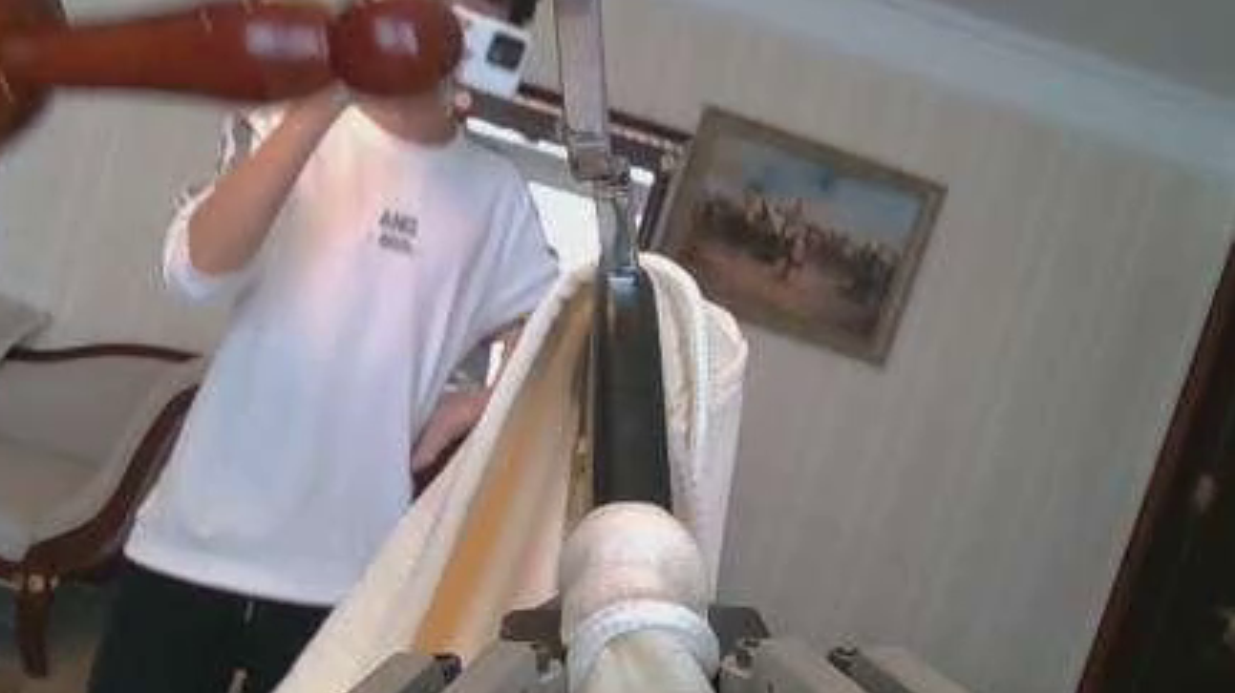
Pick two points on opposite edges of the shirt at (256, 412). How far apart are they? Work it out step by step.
Physical size: about 61.8 cm
Opposite edges: (157, 567), (429, 146)
Apparent size = sqrt((429 - 157)^2 + (567 - 146)^2) = 501 px
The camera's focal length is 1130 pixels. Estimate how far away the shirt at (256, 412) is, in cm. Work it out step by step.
Distance = focal length * physical size / apparent size = 1130 * 61.8 / 501 = 139.4 cm
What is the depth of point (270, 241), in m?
1.358
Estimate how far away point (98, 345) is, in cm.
347.5
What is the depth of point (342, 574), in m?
1.389
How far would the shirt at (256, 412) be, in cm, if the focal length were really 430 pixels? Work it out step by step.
Distance = focal length * physical size / apparent size = 430 * 61.8 / 501 = 53.0 cm
